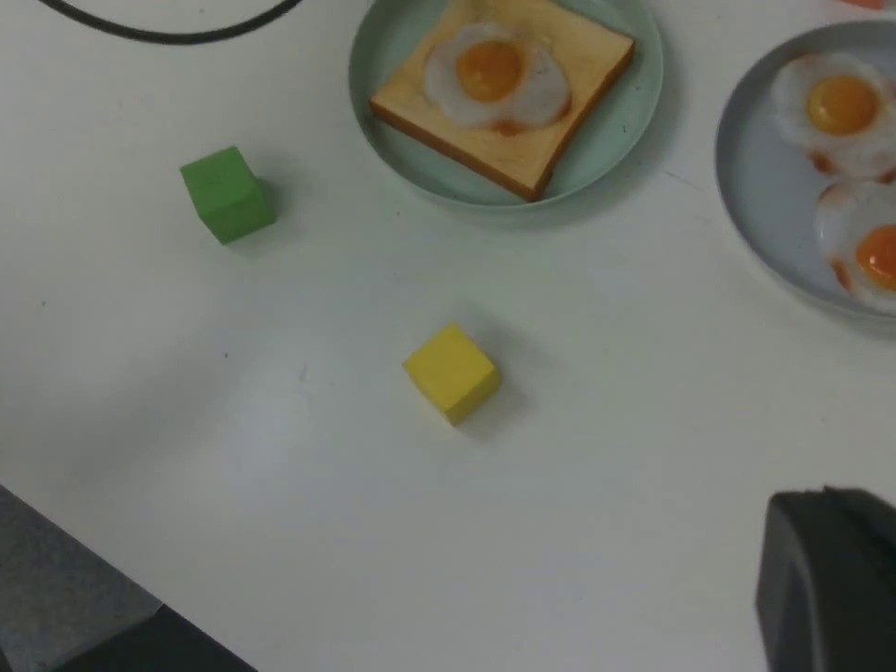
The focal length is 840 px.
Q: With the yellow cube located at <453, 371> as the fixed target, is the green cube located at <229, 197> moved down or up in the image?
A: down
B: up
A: A: down
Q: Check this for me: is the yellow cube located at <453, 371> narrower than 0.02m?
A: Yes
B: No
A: B: No
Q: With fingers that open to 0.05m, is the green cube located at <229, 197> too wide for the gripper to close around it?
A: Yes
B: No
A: B: No
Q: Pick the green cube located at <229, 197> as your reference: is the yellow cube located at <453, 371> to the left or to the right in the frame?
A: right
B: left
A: A: right
